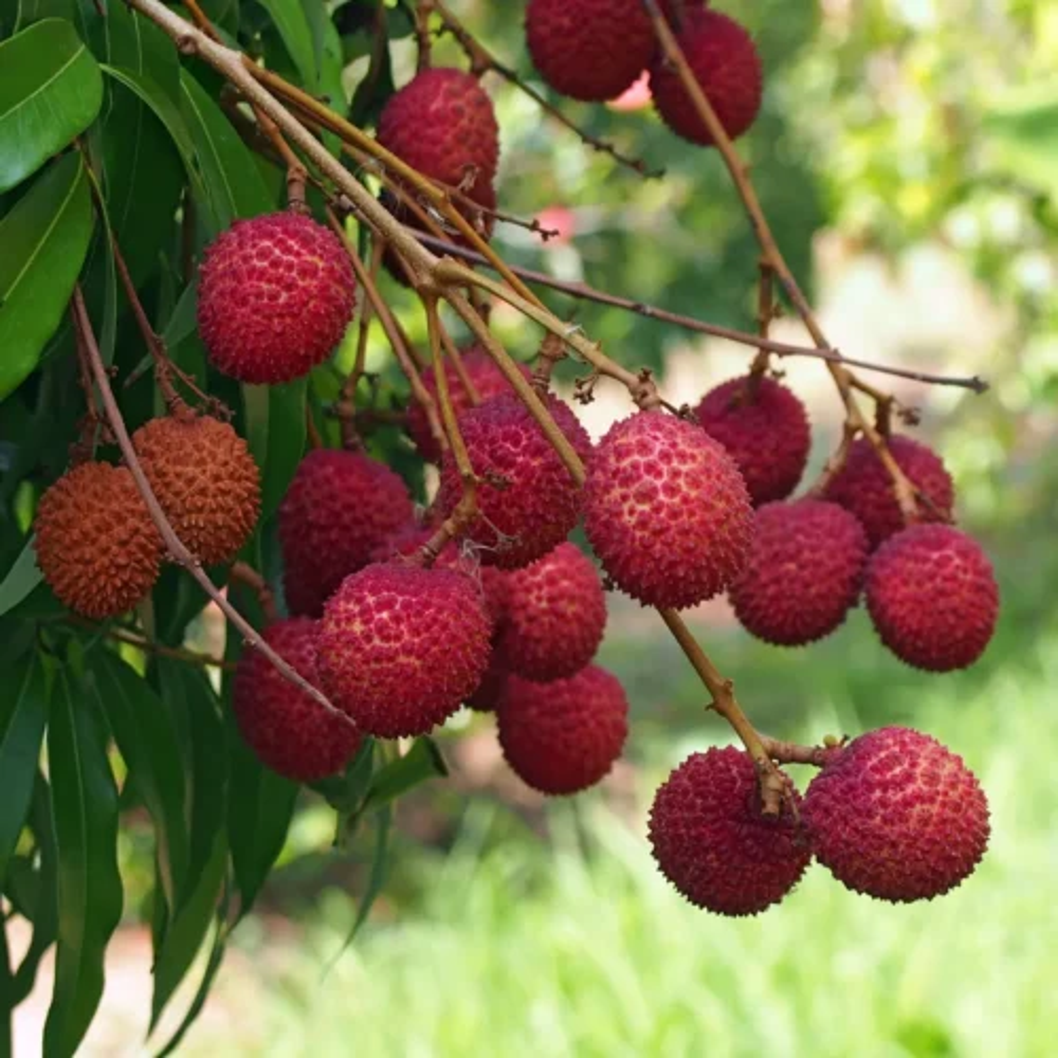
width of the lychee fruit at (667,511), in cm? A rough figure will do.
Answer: ~3 centimetres
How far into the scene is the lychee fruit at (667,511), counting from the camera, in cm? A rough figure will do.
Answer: ~49 centimetres
